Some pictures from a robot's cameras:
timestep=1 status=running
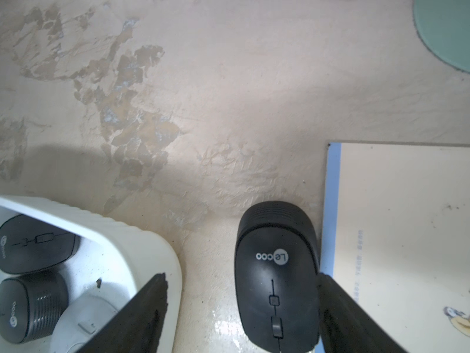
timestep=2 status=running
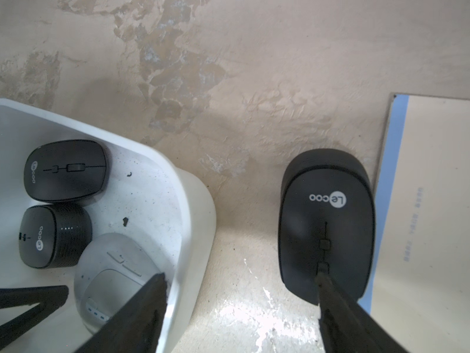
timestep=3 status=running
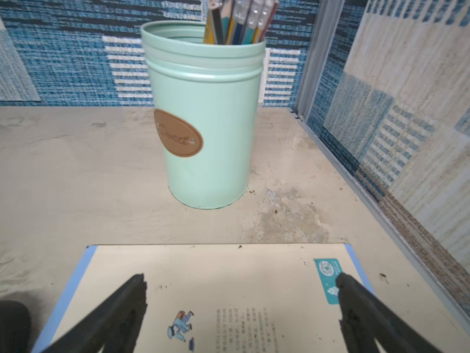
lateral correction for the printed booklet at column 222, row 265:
left
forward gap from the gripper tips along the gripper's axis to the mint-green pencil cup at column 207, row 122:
106 millimetres
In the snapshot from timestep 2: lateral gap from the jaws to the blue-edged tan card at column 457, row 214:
right by 135 millimetres
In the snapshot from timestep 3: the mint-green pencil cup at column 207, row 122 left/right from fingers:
left by 30 millimetres
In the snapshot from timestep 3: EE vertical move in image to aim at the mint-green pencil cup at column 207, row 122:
up
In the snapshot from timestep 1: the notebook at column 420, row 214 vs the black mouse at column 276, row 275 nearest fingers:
the black mouse
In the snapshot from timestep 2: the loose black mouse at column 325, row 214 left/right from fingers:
right by 51 millimetres
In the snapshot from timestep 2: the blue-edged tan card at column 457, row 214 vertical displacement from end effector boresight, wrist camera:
up by 12 millimetres
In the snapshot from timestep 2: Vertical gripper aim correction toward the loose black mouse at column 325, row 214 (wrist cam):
up
